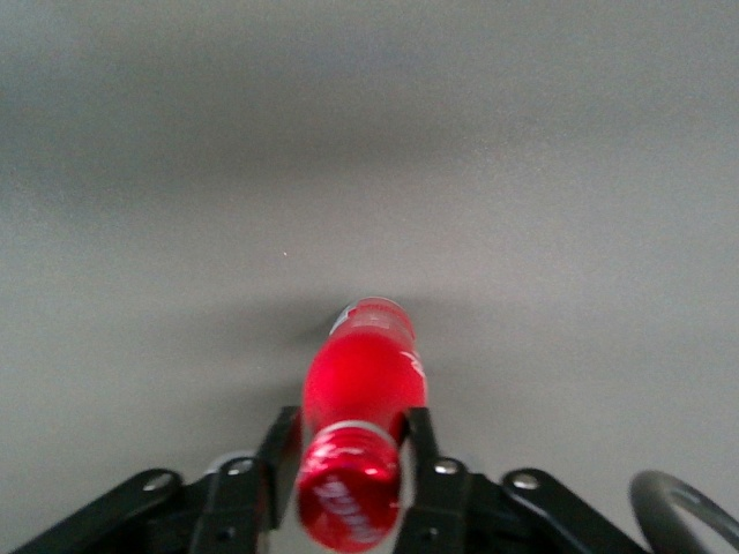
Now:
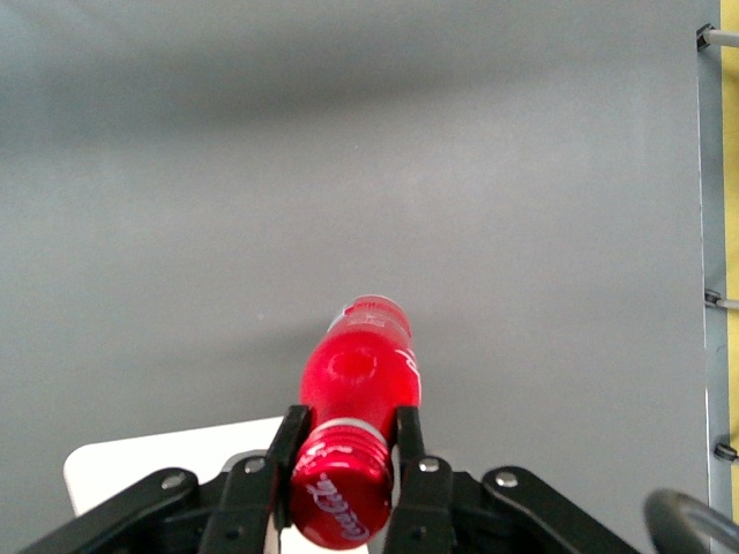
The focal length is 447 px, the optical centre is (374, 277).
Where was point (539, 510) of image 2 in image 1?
on the gripper
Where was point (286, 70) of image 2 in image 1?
[151, 108]
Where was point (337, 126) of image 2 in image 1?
[249, 214]
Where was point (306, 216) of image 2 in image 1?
[190, 379]
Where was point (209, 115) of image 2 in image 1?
[0, 189]
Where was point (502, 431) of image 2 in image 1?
out of view
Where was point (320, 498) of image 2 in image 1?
moved
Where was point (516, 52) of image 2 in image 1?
[591, 85]
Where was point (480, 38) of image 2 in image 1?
[524, 57]
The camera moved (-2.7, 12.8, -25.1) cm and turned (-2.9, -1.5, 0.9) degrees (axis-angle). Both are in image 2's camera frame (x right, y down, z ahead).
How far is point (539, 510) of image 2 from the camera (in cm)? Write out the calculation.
Same point in image 1: it moves with the camera, so can't triangulate
Depth ≈ 9.0 cm
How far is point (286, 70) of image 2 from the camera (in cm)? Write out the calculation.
Same point in image 1: (151, 108)
Lens distortion: small
Corrected for the turn = (151, 108) rotated by (2.9, 1.5, -0.9) degrees = (158, 87)
Parallax in x = 158 − 286 = -128 px
Pixels from centre = 158 − 374 = -216 px
Depth = (focal length × move right − pixels from centre × move ahead) ÷ parallax = (447 × (-2.7) − (-216) × (-25.1)) ÷ (-128) = (-1206.9 − 5421.6) ÷ (-128) = -6628.5 ÷ (-128) = 51.8 cm
